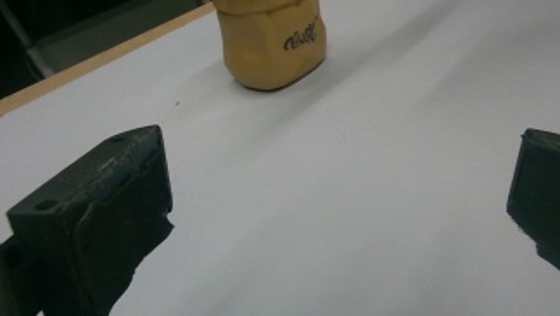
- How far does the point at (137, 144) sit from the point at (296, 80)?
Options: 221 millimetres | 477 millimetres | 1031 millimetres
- 221 millimetres
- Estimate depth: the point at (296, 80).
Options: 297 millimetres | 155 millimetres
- 297 millimetres
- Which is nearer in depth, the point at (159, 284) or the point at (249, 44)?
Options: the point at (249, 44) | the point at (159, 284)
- the point at (159, 284)
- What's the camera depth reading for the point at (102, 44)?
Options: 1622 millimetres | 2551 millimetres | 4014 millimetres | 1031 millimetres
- 1622 millimetres
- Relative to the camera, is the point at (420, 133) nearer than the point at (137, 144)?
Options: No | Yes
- No
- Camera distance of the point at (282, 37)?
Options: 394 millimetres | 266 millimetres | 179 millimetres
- 266 millimetres
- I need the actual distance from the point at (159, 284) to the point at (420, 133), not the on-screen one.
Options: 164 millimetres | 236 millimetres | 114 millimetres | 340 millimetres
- 164 millimetres
